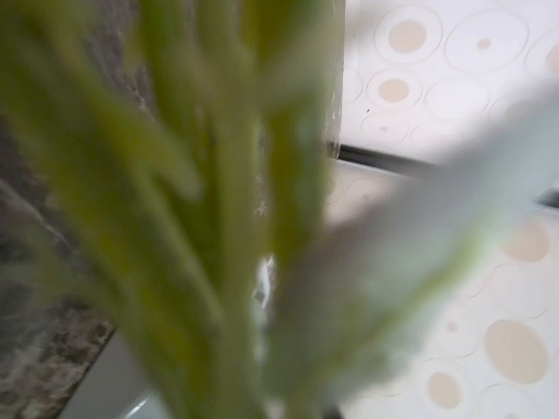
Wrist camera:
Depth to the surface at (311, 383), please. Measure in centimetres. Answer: 7.9 centimeters.
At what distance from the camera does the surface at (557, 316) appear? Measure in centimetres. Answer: 58.8 centimeters.
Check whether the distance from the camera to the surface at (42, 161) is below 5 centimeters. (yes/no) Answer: No.
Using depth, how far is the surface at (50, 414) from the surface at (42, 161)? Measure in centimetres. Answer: 9.6 centimeters.
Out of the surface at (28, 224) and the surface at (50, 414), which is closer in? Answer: The surface at (28, 224).
